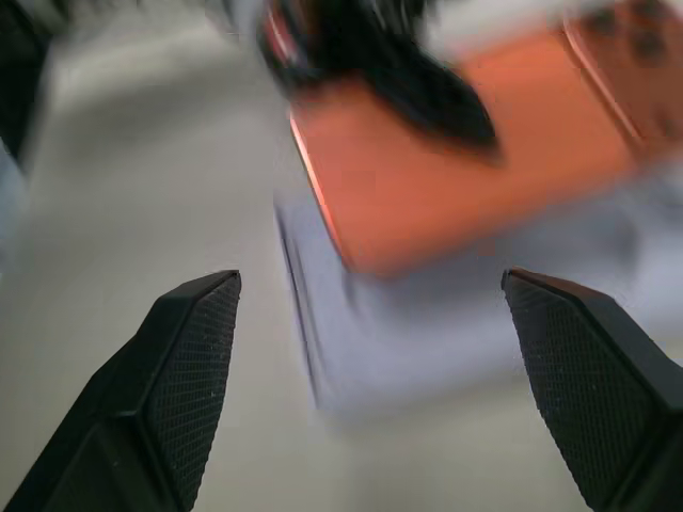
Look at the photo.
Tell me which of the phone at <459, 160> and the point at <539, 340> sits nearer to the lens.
the point at <539, 340>
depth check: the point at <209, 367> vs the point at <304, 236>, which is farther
the point at <304, 236>
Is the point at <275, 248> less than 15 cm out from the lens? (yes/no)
no
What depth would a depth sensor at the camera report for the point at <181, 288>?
8.7 cm
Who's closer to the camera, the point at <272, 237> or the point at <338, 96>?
the point at <338, 96>
